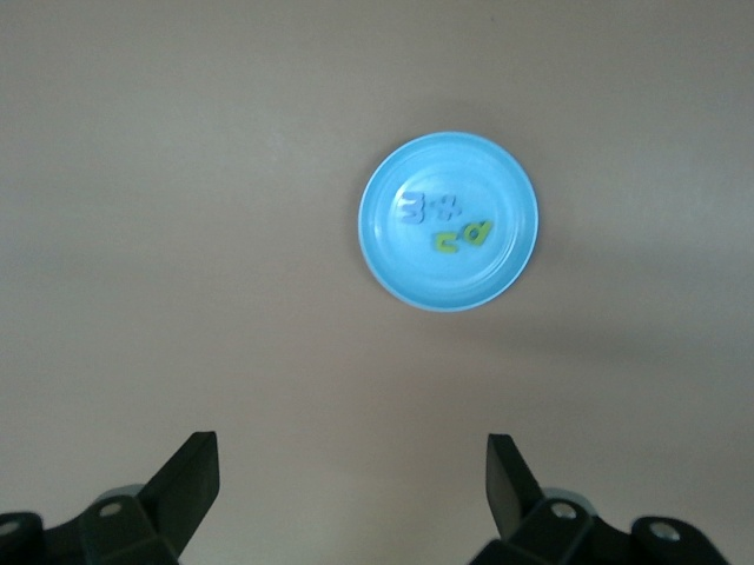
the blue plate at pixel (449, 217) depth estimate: 529 millimeters
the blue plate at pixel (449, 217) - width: 199 millimeters
